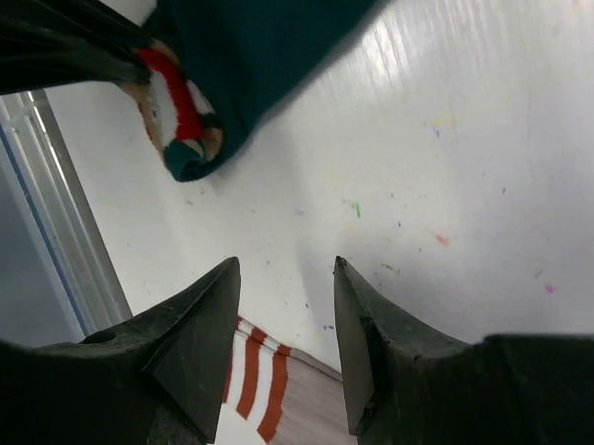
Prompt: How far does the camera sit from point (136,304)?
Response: 0.300 metres

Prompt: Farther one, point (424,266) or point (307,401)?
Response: Point (307,401)

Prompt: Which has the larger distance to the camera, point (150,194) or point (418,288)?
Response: Point (150,194)

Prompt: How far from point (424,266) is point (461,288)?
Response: 0.017 metres

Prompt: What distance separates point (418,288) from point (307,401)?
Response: 0.099 metres

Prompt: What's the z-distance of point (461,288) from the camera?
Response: 0.159 metres

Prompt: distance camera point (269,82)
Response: 0.173 metres

